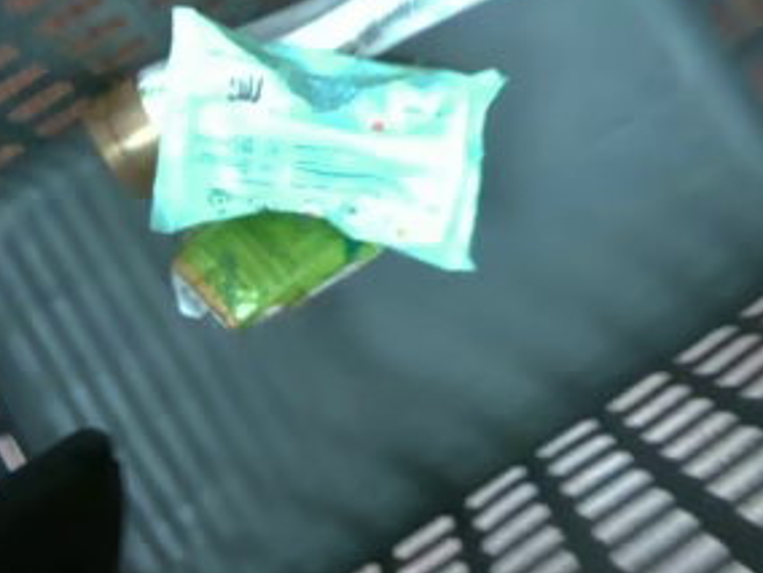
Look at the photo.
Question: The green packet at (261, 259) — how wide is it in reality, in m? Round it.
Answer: 0.04m.

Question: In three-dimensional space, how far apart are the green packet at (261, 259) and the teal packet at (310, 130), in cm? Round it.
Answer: 6cm.

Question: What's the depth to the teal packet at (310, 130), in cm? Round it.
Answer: 33cm.

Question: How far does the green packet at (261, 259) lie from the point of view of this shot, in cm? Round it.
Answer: 35cm.

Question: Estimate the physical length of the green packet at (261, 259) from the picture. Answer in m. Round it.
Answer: 0.07m.

